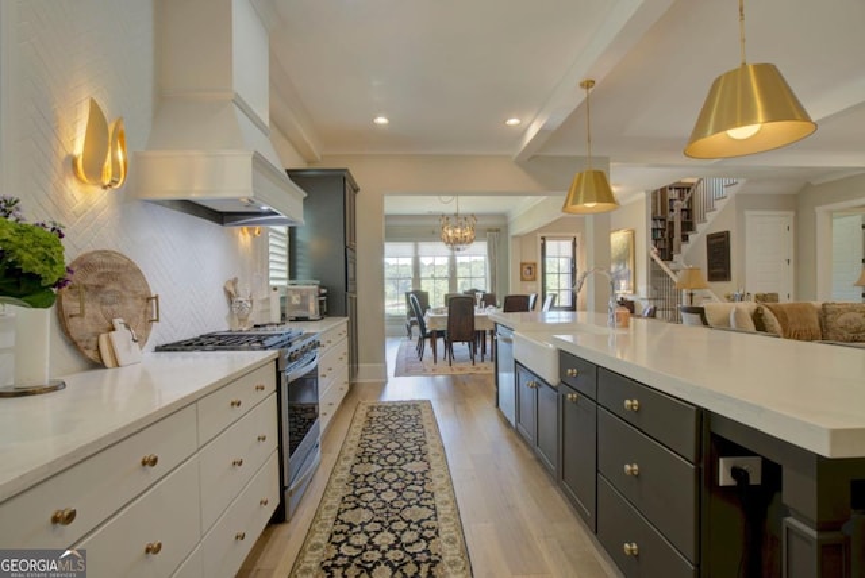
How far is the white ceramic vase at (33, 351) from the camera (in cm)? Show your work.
Endpoints: (33, 307), (33, 385)
True size ≈ 23.3 cm
Size in the image = 385 - 307 = 78 px
Focal length ≈ 380 px
Distance = focal length × true size / size in the image = 380 × 23.3 / 78 = 113.5 cm
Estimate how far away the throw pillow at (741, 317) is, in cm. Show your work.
Endpoints: (729, 319), (752, 319)
True size ≈ 24.3 cm
Size in the image = 752 - 729 = 23 px
Distance = focal length × true size / size in the image = 380 × 24.3 / 23 = 401.5 cm
